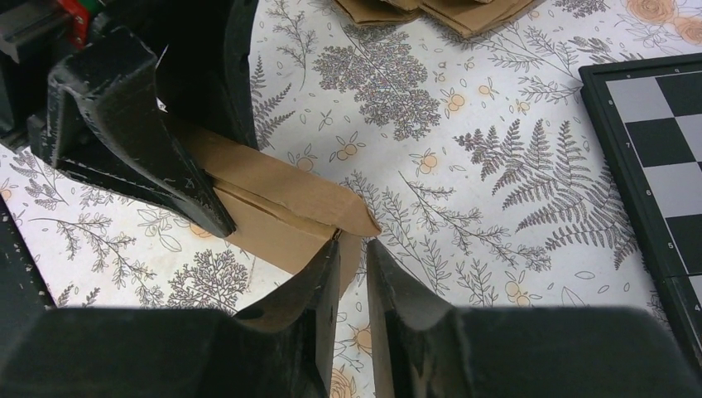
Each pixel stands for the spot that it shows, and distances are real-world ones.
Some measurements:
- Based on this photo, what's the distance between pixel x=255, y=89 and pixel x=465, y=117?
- About 17.5 centimetres, straight-line.
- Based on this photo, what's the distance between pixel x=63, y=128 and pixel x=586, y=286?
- About 28.2 centimetres, straight-line.
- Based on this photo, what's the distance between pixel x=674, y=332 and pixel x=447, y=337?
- About 26.3 centimetres, straight-line.
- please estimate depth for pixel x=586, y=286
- Looks like 23.3 centimetres.
